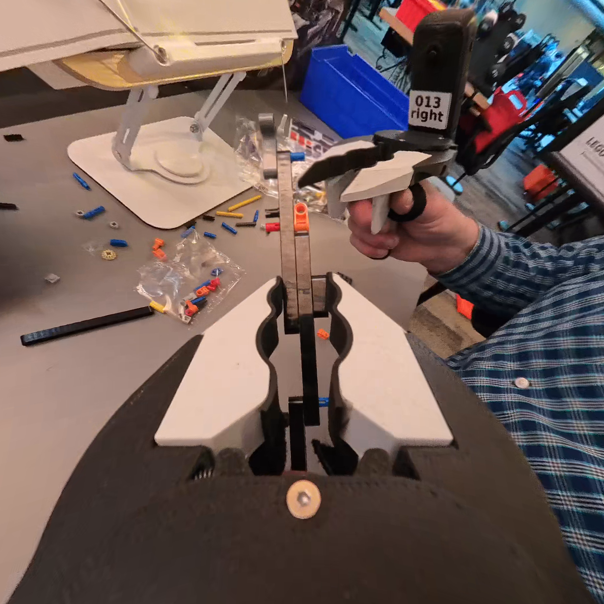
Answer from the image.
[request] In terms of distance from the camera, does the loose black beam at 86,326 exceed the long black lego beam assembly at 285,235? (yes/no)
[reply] yes
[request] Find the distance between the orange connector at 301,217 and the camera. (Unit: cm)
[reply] I'd estimate 15.1 cm.
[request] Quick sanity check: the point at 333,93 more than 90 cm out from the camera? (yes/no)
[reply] no
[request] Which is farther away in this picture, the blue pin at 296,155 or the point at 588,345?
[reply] The point at 588,345, it's more distant.
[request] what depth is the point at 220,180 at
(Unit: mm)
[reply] Its depth is about 439 mm.
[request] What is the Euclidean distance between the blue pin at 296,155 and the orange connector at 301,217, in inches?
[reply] My estimate is 1.5 in.
